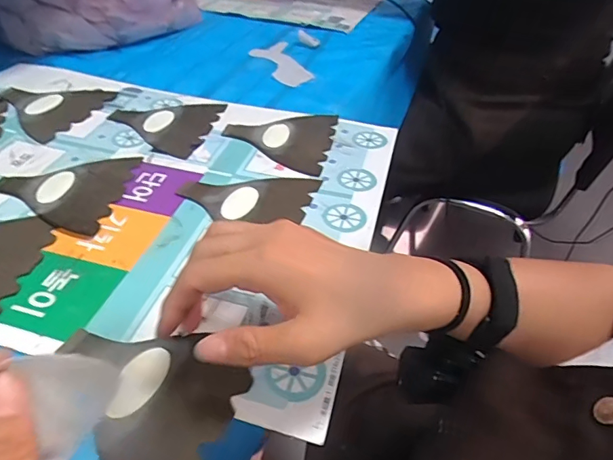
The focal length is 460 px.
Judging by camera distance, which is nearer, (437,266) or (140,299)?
(437,266)

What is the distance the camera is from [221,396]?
287 mm

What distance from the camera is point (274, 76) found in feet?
2.117

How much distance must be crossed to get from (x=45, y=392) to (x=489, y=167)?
86.9cm

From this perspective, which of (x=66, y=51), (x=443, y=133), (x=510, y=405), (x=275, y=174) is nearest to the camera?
(x=510, y=405)

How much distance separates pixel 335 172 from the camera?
1.571ft

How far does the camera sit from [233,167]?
18.95 inches

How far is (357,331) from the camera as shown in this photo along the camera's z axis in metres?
0.239

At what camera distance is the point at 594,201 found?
1.370 meters

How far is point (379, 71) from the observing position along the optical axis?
0.713m

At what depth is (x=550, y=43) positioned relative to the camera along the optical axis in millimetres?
733

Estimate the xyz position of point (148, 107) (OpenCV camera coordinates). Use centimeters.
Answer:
(-20.1, -15.6, 57.4)

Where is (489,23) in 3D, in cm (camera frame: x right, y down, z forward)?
(38.2, -43.0, 96.0)

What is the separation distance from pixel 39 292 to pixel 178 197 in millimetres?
147

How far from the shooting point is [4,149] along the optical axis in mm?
483

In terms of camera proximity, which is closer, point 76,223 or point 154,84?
point 76,223

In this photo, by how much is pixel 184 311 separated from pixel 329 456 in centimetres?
36.7

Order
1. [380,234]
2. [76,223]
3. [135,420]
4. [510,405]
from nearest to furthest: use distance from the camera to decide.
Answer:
1. [510,405]
2. [135,420]
3. [76,223]
4. [380,234]

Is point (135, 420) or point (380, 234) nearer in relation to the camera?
point (135, 420)

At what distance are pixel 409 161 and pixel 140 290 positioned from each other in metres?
0.686

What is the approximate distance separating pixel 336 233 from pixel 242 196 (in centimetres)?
10.0

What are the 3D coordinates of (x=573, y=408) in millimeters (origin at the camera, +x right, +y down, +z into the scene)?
(122, 81, 212)

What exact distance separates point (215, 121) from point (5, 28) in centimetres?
39.0
